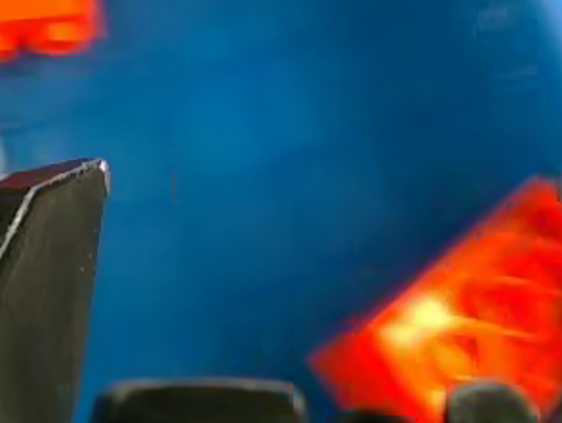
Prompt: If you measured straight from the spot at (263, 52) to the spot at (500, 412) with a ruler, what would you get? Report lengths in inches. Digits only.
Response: 5.2

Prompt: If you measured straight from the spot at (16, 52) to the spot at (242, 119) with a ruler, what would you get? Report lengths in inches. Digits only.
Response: 2.1

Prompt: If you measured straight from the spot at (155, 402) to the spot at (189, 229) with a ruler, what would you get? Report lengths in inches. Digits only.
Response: 4.5

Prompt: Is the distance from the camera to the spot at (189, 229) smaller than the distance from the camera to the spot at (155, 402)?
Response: No.

